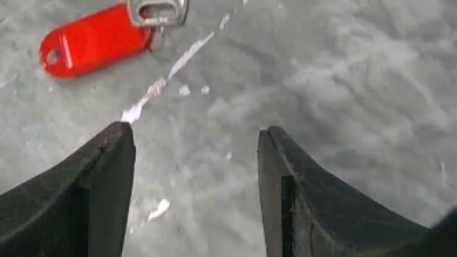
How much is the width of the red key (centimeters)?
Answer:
2.2 cm
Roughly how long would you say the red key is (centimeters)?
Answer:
4.2 cm
